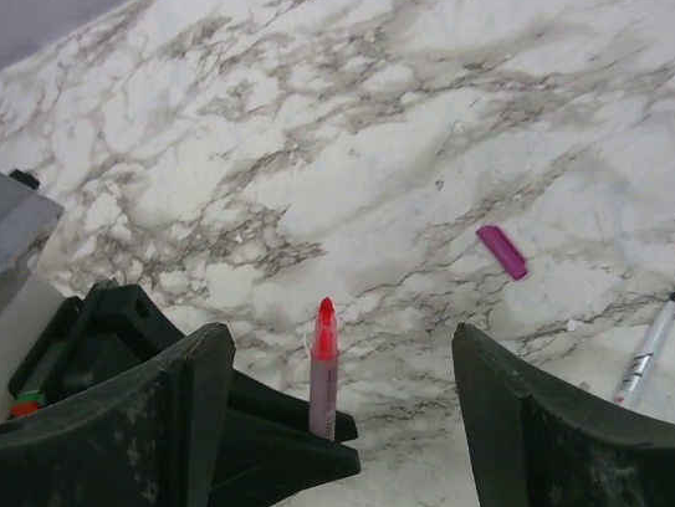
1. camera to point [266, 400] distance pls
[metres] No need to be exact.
0.21
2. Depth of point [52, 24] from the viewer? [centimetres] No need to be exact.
65
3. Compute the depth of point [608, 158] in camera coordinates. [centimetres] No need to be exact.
30
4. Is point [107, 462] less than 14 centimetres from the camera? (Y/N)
Y
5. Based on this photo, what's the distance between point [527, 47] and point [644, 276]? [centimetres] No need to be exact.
18
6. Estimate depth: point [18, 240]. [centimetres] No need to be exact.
13
